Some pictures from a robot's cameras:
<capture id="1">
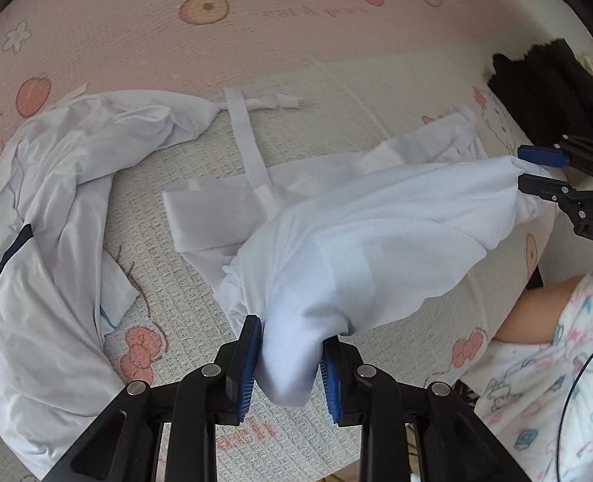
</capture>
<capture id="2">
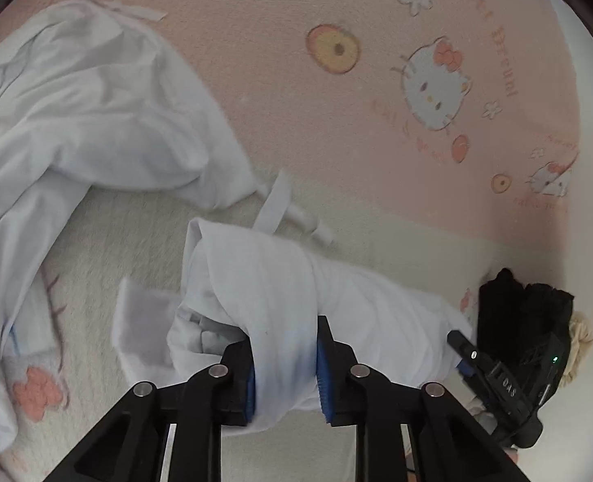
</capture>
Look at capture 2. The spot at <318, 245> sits 7.4in from the camera.
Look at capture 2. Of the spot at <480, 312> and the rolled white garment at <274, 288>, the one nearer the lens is the rolled white garment at <274, 288>.
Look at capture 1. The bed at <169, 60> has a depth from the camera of 7.3in.
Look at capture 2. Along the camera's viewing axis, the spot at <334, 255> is 7.7in out.
